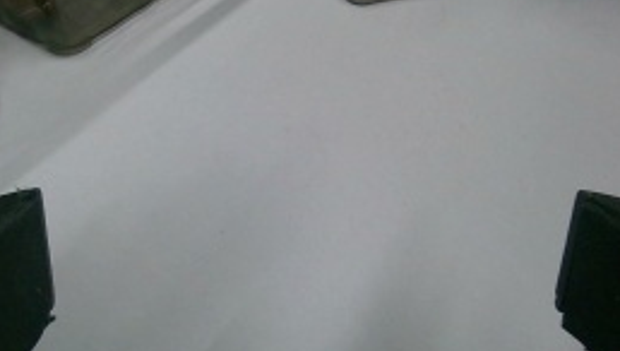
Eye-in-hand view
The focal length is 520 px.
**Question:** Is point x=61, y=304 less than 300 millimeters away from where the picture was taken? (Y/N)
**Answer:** Y.

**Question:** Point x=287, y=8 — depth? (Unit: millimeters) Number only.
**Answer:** 246

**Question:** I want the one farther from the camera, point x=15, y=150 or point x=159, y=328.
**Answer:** point x=15, y=150

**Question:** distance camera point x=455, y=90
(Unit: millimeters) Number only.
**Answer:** 224

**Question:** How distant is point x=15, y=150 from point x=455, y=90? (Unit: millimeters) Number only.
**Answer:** 172

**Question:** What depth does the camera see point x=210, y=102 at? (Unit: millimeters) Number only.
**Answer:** 198

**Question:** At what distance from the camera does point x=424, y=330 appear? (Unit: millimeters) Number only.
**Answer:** 152

